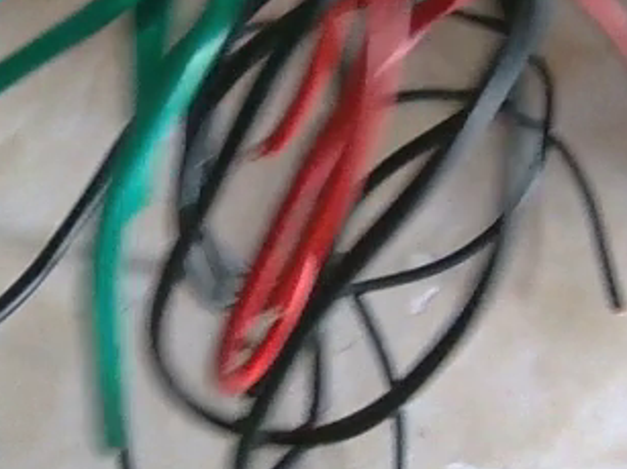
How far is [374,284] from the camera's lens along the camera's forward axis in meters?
0.205

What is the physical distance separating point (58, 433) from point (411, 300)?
0.093 m

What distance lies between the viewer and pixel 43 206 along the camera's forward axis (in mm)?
196

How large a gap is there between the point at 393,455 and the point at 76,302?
0.085 m

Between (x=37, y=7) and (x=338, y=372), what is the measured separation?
12.6cm

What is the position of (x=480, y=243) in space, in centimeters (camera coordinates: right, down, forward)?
(4.5, 0.2, 21.9)

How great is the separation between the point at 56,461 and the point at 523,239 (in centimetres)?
13.4

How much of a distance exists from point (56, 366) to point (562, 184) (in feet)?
0.484

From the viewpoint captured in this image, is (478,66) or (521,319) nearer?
(521,319)

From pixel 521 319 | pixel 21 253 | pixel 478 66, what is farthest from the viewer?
pixel 478 66

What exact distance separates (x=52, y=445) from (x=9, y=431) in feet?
0.033

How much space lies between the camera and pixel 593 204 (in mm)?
234

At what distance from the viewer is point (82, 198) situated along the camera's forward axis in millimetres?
194

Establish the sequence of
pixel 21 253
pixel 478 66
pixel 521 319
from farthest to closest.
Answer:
pixel 478 66 > pixel 521 319 > pixel 21 253

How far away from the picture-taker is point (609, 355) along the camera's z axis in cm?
22.0

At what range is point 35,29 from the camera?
0.211 meters

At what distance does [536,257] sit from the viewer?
0.224 m

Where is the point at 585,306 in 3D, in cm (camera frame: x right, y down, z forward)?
(7.4, 2.0, 22.3)

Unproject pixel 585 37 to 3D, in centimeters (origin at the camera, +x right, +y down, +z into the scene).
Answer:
(8.6, -6.2, 25.5)

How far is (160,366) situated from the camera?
19.1 cm

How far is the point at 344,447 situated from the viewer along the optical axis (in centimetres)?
19.4

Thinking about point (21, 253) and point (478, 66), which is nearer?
point (21, 253)
